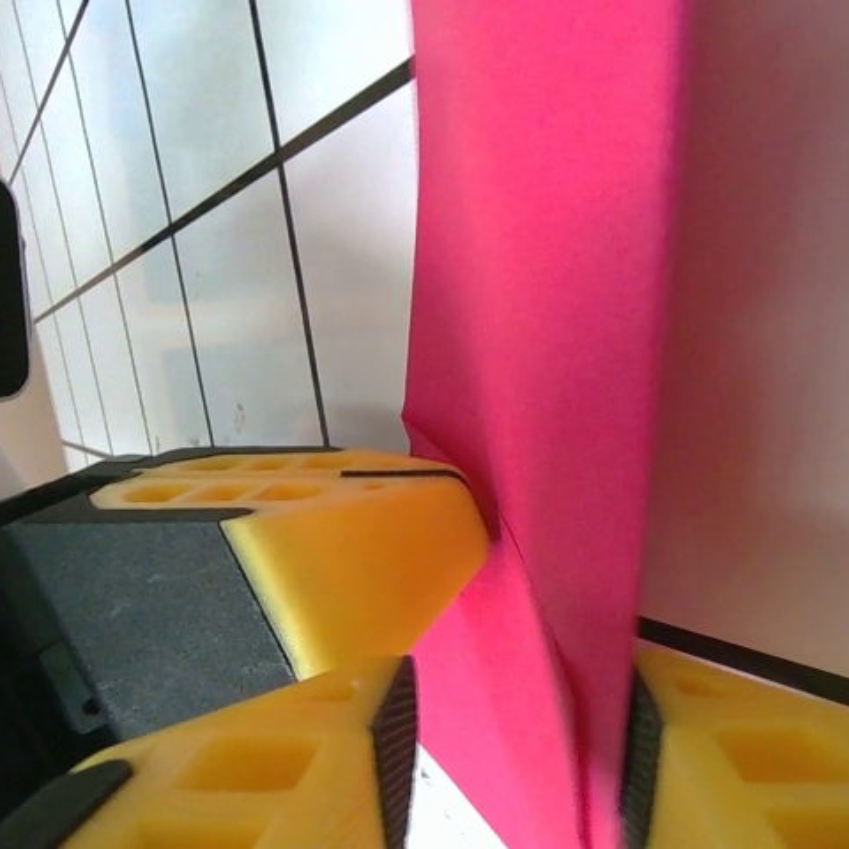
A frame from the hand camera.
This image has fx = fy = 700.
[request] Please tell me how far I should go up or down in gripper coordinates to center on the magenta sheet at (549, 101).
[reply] Up 7.0 cm
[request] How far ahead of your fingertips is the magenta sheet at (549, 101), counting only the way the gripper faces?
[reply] Around 4.0 cm
